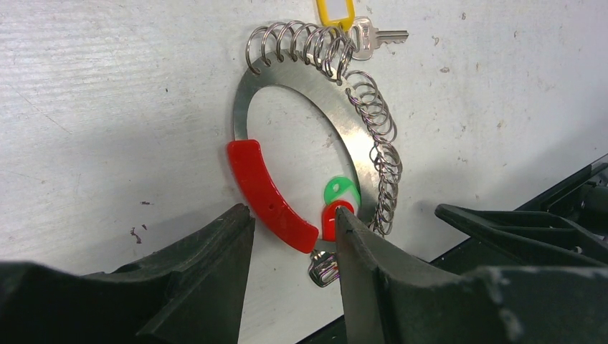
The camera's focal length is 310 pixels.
- If a person nudged the yellow tag into line with the gripper, toward which side of the image would they nudge it?
1. right
2. left
- 2
- Could you check whether the gripper is right or left of the silver key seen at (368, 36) in this image?
1. left
2. right
- 1
